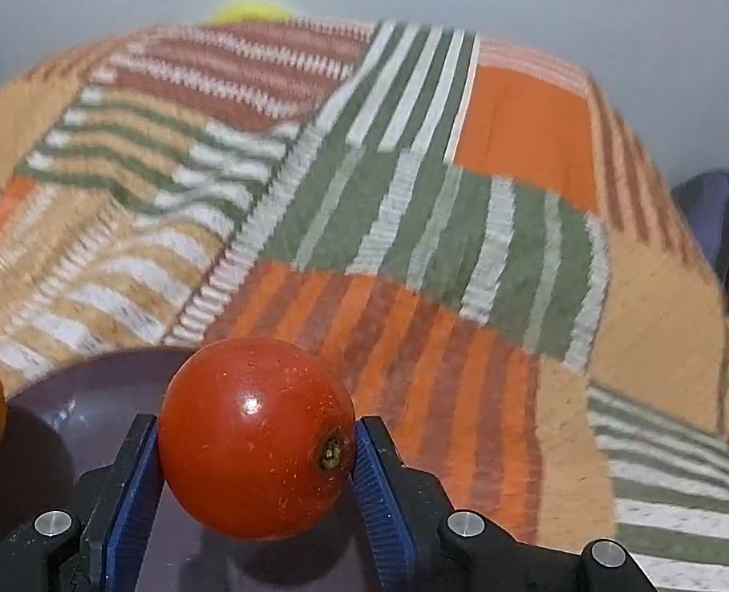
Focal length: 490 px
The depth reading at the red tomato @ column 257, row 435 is 91 mm.
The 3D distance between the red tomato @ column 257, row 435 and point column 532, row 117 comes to 378 mm.
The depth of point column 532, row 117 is 383 mm.
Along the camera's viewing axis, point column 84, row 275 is 241 mm out.
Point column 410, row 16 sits 995 mm from the camera.
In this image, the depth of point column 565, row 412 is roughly 237 mm.
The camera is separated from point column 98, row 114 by 316 mm.
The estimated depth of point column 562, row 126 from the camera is 382 mm.
